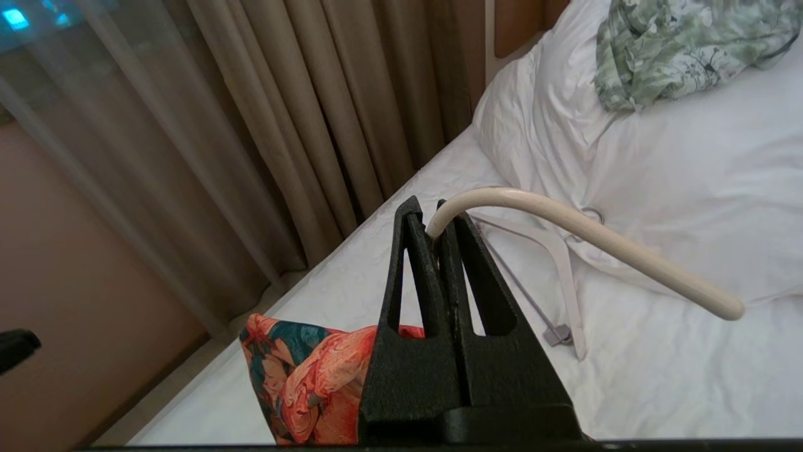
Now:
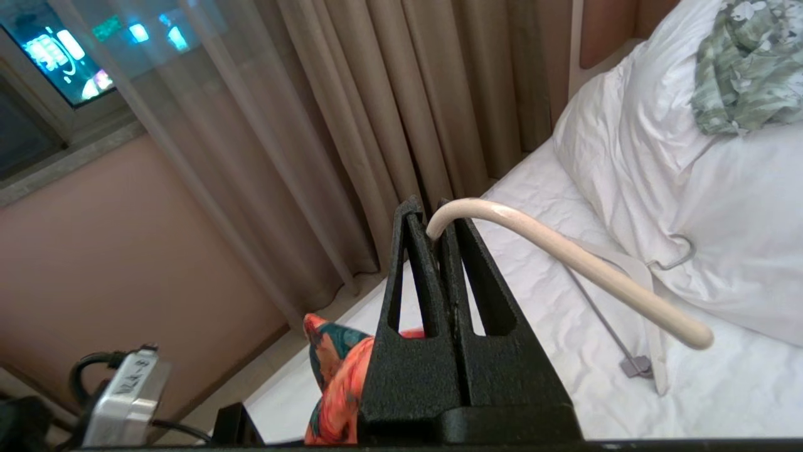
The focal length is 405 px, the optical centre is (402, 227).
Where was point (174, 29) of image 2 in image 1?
[48, 1]
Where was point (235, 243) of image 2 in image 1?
[141, 246]
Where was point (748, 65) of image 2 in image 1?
[640, 46]
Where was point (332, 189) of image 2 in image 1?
[250, 183]
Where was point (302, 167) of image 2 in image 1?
[216, 160]
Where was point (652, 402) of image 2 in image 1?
[573, 367]
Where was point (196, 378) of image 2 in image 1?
[101, 401]
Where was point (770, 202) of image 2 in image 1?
[664, 171]
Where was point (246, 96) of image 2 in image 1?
[144, 80]
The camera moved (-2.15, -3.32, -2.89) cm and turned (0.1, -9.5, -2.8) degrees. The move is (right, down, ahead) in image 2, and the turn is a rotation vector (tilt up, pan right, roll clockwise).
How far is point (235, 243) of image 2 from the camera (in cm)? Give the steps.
In image 1: (141, 246)
Lens distortion: small
With the camera's turn undone = (141, 246) rotated by (-0.1, 9.5, 2.8) degrees = (227, 235)
Shift in x = 227 - 235 = -8 px, too small to triangulate
Depth: about 150.6 cm
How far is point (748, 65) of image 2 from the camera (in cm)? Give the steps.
In image 1: (640, 46)
Lens distortion: small
With the camera's turn undone = (640, 46) rotated by (-0.1, 9.5, 2.8) degrees = (751, 39)
Shift in y = 39 - 65 = -26 px
Pixels from centre = 39 - 227 = -188 px
Depth = (focal length * move down - pixels from centre * move ahead) / shift = (405 * (-3.32) - (-188) * (-2.89)) / (-26) = (-1344.6 - 543.32) / (-26) = -1887.92 / (-26) = 72.6 cm
